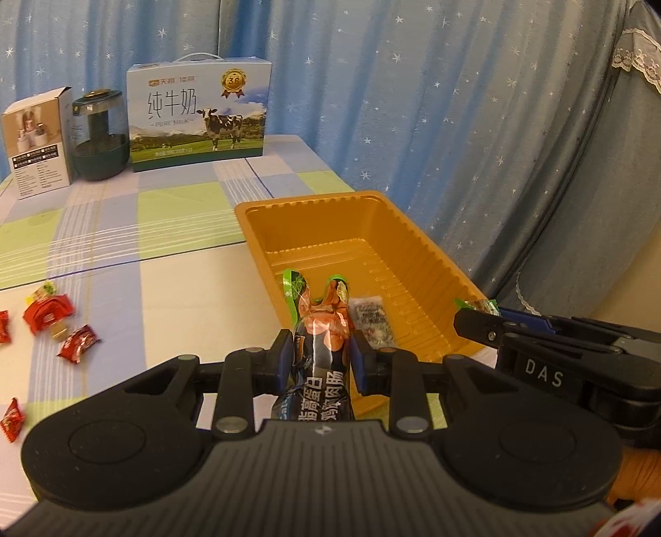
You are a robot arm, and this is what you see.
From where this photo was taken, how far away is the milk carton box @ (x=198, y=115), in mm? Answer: That's 499 millimeters.
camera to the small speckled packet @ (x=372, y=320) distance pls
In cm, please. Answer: Close to 31.2 centimeters.
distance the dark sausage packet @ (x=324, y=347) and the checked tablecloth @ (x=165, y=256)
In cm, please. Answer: About 30.3 centimeters.
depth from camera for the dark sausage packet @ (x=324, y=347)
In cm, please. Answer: Maybe 13.8 centimeters.
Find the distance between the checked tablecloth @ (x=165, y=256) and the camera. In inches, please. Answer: Roughly 14.2 inches from the viewpoint.
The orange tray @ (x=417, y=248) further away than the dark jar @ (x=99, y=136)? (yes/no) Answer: No
